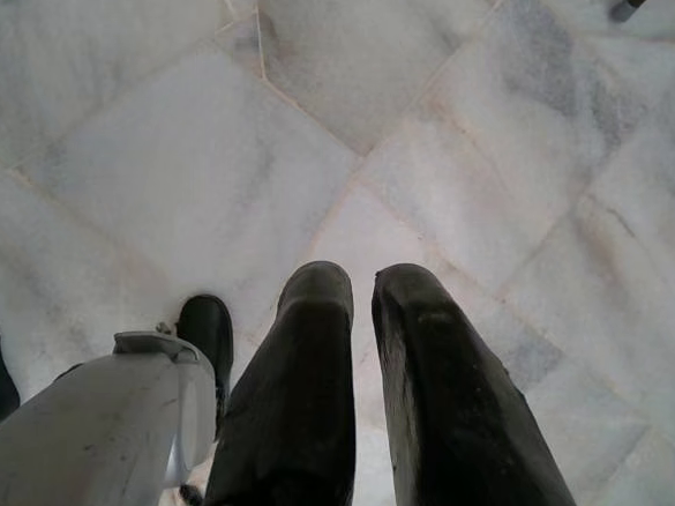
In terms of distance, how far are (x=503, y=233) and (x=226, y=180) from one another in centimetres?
40.5

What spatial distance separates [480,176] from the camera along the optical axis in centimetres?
68.3

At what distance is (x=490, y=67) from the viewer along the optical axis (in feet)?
2.22

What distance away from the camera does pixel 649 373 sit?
29.00 inches

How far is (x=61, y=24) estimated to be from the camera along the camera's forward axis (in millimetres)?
587

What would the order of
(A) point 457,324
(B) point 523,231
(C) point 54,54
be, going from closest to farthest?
(A) point 457,324 < (C) point 54,54 < (B) point 523,231

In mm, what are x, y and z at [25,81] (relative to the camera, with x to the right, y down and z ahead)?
(-399, -219, 585)

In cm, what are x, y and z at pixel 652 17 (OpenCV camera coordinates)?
(46.9, -35.0, 70.9)

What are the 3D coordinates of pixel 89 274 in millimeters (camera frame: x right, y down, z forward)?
(-329, 28, 607)

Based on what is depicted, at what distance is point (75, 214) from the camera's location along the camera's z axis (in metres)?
0.60

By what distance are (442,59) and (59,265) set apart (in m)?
0.59

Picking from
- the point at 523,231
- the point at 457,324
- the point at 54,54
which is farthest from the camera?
the point at 523,231

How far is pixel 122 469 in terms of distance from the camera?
169 millimetres

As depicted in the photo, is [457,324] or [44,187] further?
[44,187]

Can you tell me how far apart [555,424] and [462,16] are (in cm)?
61.7

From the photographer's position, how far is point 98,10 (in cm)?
59.2

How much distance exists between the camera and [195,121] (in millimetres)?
618

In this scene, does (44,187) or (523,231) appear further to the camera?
(523,231)

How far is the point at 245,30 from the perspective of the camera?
2.038 feet

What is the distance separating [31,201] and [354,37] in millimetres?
482

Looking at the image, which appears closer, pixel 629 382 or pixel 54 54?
pixel 54 54

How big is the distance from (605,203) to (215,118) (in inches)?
23.15

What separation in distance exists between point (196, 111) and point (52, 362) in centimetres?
38.4
